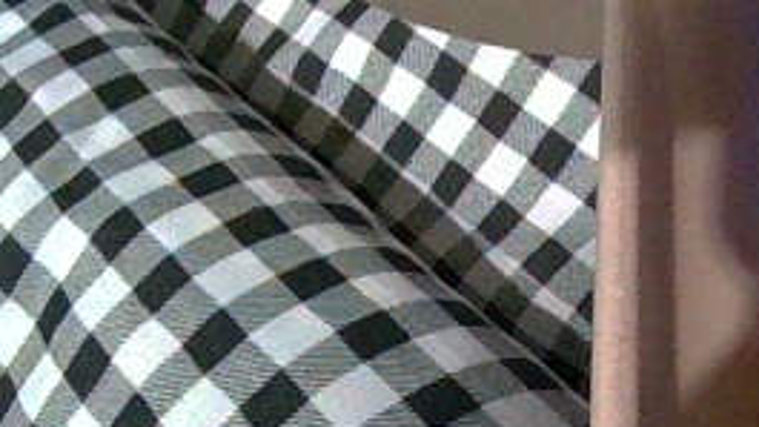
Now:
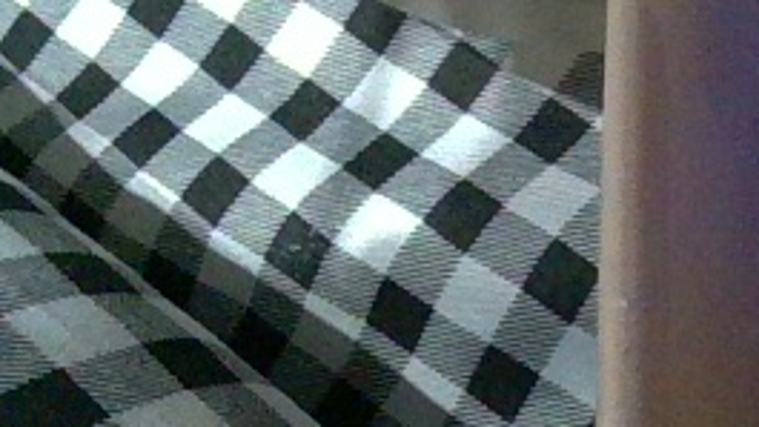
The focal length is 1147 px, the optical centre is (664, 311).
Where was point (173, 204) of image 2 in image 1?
[568, 315]
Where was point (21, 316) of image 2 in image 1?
[492, 406]
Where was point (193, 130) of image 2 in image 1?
[582, 256]
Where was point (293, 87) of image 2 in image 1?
hidden
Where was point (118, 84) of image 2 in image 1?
[523, 219]
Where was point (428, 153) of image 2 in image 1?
out of view
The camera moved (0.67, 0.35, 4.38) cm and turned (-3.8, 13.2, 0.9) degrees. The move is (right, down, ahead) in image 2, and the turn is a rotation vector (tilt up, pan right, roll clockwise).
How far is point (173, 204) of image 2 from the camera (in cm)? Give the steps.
In image 1: (568, 315)
Lens distortion: small
With the camera's turn undone = (568, 315) rotated by (3.8, -13.2, -0.9) degrees = (291, 241)
Parallax in x = 291 - 173 = 118 px
Pixels from centre = 291 - 664 = -373 px
Depth = (focal length · move right - pixels from centre · move ahead) / parallax = (1147 · 0.67 - (-373) · 4.38) / 118 = (768.49 - (-1633.74)) / 118 = 2402.23 / 118 = 20.4 cm
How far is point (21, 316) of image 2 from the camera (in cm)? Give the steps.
In image 1: (492, 406)
Lens distortion: small
With the camera's turn undone = (492, 406) rotated by (3.8, -13.2, -0.9) degrees = (209, 338)
Parallax in x = 209 - 21 = 188 px
Pixels from centre = 209 - 664 = -455 px
Depth = (focal length · move right - pixels from centre · move ahead) / parallax = (1147 · 0.67 - (-455) · 4.38) / 188 = (768.49 - (-1992.9)) / 188 = 2761.39 / 188 = 14.7 cm
